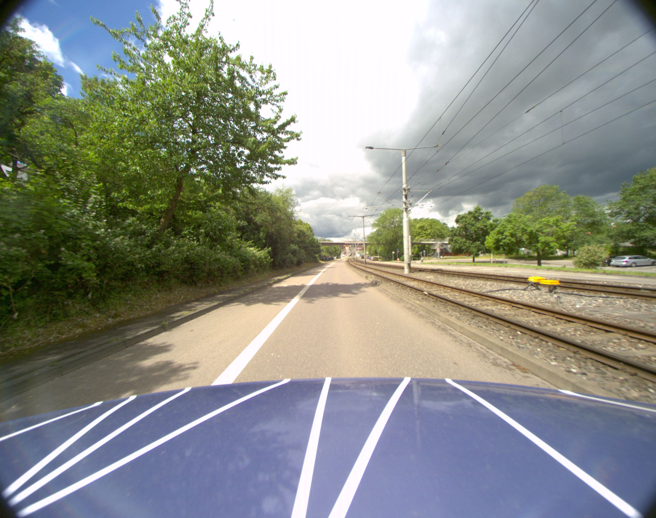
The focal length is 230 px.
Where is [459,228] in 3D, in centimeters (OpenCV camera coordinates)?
(2769, -642, 4897)

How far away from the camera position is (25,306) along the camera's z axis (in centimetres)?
468

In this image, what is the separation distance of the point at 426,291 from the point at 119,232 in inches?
479

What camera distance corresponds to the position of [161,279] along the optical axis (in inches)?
328

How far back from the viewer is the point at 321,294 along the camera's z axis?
36.0ft

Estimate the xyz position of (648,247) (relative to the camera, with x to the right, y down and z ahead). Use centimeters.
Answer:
(4588, -155, 3322)

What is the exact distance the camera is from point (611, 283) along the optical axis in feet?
35.1

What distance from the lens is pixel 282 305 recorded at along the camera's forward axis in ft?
28.4

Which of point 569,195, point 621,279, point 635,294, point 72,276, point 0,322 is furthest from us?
point 569,195

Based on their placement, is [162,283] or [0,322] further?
[162,283]

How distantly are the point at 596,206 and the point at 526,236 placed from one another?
27.9 metres

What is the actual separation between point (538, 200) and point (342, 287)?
5531cm

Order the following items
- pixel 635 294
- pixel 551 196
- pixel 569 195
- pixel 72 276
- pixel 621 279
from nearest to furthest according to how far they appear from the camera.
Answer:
pixel 72 276 < pixel 635 294 < pixel 621 279 < pixel 569 195 < pixel 551 196

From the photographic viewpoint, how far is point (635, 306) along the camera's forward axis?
6148 mm

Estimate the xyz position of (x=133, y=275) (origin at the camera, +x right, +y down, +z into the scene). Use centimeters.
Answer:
(-614, 51, 741)

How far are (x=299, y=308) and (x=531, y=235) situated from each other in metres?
35.1

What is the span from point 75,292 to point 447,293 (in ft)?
38.7

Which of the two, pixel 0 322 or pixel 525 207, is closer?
pixel 0 322

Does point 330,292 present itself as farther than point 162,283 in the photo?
Yes

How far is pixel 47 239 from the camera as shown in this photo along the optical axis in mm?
4607

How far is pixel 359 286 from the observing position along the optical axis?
534 inches

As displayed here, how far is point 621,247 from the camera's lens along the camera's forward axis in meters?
38.6

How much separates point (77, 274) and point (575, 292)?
1429 cm
